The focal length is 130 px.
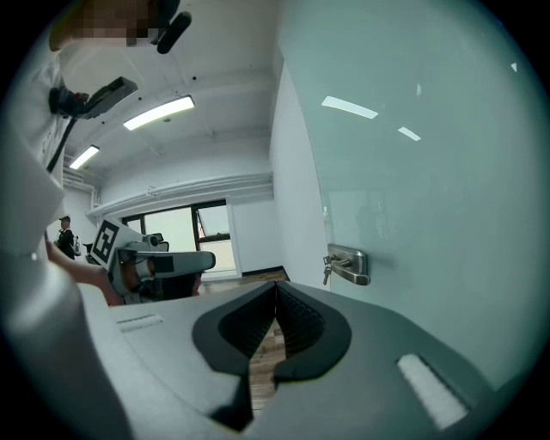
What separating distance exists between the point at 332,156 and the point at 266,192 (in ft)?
7.465

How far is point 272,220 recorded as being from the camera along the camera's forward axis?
8.423 ft

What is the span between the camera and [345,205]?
33.6 cm

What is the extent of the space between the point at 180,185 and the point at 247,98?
1932 mm

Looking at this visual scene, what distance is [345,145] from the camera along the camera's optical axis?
0.291m

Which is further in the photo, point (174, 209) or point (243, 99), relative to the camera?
point (174, 209)

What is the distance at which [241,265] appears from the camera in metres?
2.451

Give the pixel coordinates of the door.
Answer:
(429,173)

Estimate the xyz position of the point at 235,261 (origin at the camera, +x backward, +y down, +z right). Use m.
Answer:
(-2.424, 0.903, -0.839)

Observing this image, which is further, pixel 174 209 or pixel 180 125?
pixel 174 209

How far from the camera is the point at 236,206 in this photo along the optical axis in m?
2.503

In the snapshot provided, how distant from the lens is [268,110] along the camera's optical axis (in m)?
2.082

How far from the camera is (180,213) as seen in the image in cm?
252.3

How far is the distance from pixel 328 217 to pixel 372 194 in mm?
197

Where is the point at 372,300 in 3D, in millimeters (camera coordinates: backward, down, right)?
(-251, 214, 242)

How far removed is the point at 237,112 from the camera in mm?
1974

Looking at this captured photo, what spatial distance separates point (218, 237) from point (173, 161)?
195.9cm

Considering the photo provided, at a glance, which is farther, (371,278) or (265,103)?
(265,103)
